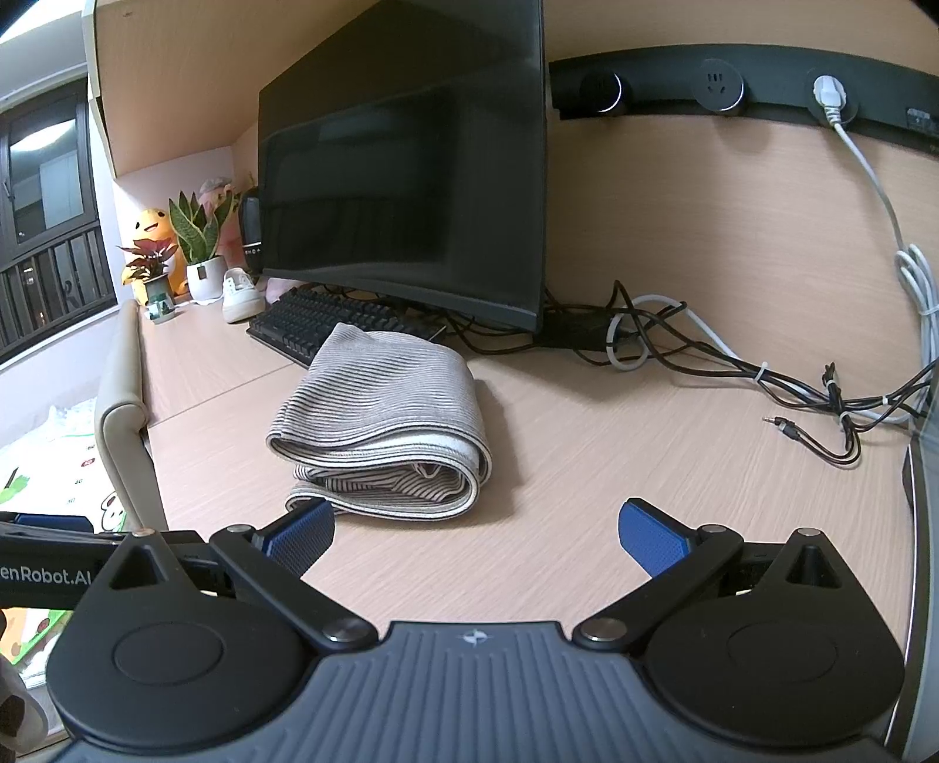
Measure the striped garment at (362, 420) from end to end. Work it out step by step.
Real size ≈ 15.9 cm
Edges: (277, 413), (484, 431)
Size in pixels = sqrt((484 - 277)^2 + (431 - 413)^2) = 208 px
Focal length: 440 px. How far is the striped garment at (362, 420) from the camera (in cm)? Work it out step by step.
Depth = focal length * real size / size in pixels = 440 * 15.9 / 208 = 33.6 cm
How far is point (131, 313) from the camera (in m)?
1.148
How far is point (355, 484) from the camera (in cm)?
31.8
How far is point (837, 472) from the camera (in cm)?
29.0
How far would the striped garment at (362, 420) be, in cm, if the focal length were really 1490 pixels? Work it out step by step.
Depth = focal length * real size / size in pixels = 1490 * 15.9 / 208 = 113.9 cm
